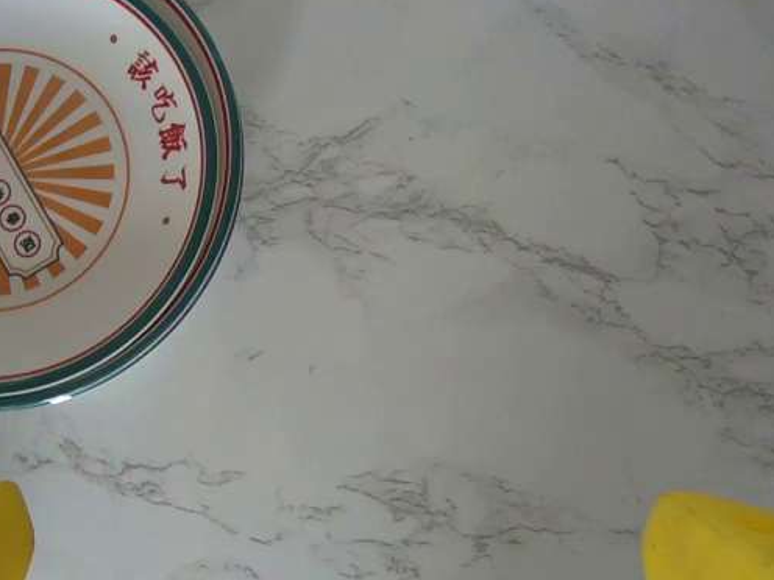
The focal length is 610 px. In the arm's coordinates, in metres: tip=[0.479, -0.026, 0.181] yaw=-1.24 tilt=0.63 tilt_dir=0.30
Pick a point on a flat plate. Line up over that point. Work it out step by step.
Flat plate: pixel (7, 192)
Where the gripper would land: (333, 441)
Offset right in the picture ≈ -0.139 m
Offset up in the picture ≈ 0.104 m
Picture right, in the arm's axes = (cos(yaw), sin(yaw)) = (cos(-1.24), sin(-1.24)) = (0.325, -0.946)
Picture up, in the arm's axes = (-sin(yaw), cos(yaw)) = (0.946, 0.325)
Move = offset right * picture right + offset up * picture up = -0.139 * (0.325, -0.946) + 0.104 * (0.946, 0.325) = (0.053, 0.165) m
New position = tip + move = (0.479, -0.026) + (0.053, 0.165) = (0.532, 0.139) m
Distance to move = sqrt(0.053^2 + 0.165^2) = 0.173 m
Lined up before the move (within 0.02 m)? 0.173 >= 0.02, so no
